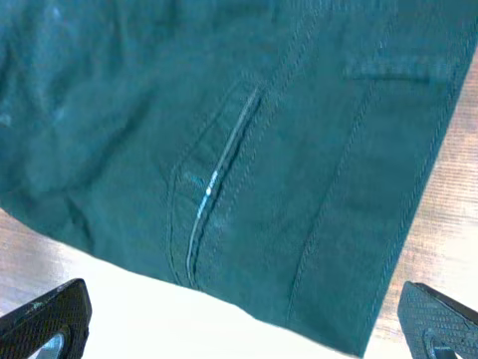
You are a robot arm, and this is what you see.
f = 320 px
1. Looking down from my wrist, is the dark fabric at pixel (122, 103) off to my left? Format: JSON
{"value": true}
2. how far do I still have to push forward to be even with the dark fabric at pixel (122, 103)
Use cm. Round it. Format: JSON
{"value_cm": 14}
